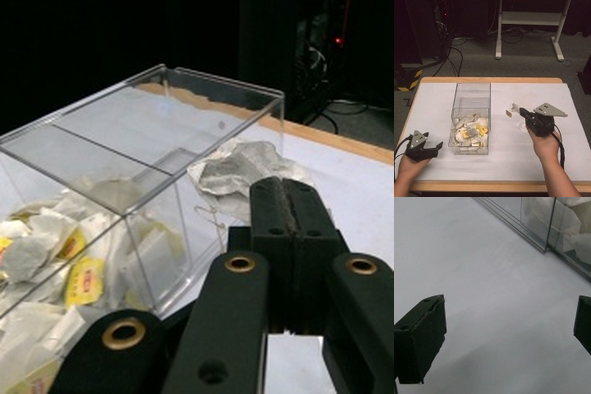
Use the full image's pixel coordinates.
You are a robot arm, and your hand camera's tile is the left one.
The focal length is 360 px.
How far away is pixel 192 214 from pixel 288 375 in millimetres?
131

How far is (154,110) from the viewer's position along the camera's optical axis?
1.340 feet

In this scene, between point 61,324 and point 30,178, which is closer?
point 61,324

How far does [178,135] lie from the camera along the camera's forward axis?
448 mm

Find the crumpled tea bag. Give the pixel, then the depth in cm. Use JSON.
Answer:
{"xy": [244, 168], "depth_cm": 13.9}

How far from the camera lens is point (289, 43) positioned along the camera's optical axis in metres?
1.42

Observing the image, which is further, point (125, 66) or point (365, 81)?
point (365, 81)

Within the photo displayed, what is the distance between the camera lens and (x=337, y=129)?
5.565ft

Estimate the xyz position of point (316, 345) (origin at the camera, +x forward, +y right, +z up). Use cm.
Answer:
(24.7, 8.5, -10.7)

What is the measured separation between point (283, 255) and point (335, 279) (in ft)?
0.05

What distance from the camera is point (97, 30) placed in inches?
47.92

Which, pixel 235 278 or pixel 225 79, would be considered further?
pixel 225 79

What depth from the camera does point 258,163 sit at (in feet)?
0.46

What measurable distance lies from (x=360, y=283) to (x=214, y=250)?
0.26 meters

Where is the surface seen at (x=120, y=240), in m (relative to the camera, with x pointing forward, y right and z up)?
(0.230, -0.046, -0.027)

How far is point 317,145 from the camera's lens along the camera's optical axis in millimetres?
439

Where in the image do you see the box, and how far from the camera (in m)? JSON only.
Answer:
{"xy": [219, 81], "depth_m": 0.349}

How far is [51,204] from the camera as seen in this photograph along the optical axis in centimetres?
30.6

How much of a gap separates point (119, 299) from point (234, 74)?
141.6 cm
